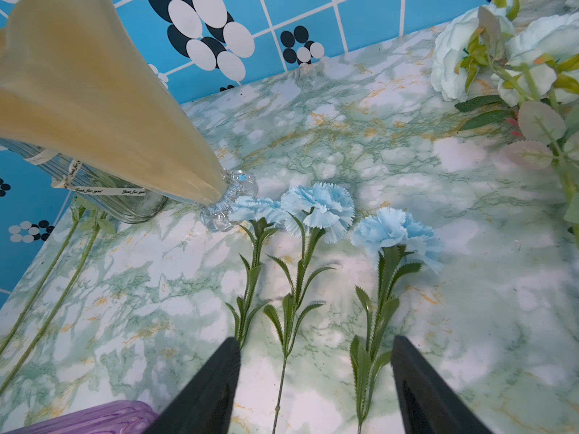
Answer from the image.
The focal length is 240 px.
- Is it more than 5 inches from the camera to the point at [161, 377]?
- Yep.
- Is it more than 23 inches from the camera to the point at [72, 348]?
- Nope.
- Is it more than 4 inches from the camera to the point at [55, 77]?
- Yep.
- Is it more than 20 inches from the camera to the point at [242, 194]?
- Nope.
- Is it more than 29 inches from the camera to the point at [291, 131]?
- Nope.
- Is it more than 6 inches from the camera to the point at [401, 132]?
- Yep.
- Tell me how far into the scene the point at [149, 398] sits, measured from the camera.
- 10.7 inches.
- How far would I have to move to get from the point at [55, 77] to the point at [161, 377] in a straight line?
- 10.5 inches.
